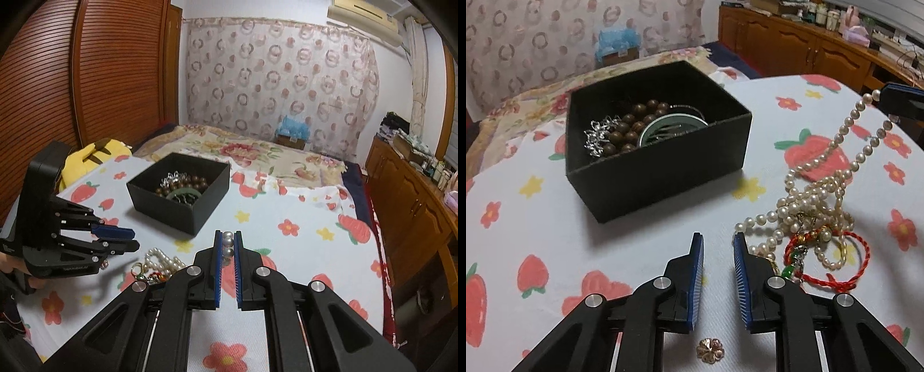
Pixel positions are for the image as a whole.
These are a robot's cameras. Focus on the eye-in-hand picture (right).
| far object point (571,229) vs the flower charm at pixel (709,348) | point (571,229) |
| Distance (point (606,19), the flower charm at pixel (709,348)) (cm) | 208.4 |
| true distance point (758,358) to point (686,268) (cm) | 7.6 |
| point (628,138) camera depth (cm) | 19.1 |
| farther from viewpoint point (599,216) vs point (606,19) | point (606,19) |
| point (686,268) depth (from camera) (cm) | 9.2 |
